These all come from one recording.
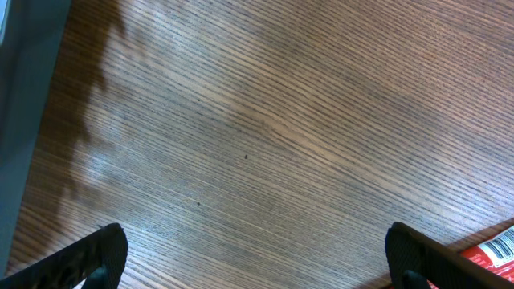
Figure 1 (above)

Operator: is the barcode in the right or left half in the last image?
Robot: right
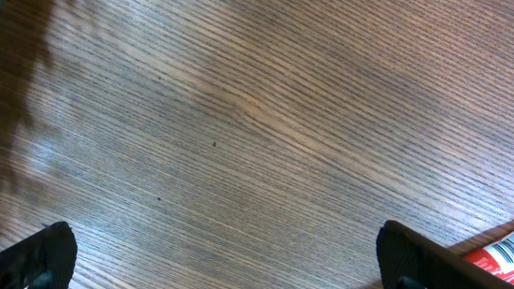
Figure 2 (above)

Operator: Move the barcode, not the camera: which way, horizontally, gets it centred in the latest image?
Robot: left
